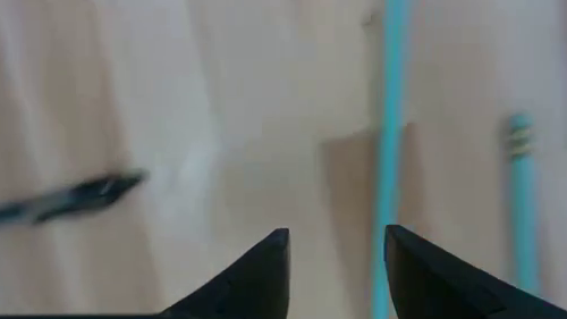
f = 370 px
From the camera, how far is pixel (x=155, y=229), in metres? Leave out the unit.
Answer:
0.172
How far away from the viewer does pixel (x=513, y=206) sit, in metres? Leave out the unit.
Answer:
0.164
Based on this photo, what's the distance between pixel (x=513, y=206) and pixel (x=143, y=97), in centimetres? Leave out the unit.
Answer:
17.6
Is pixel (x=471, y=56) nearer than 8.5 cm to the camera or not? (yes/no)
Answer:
no
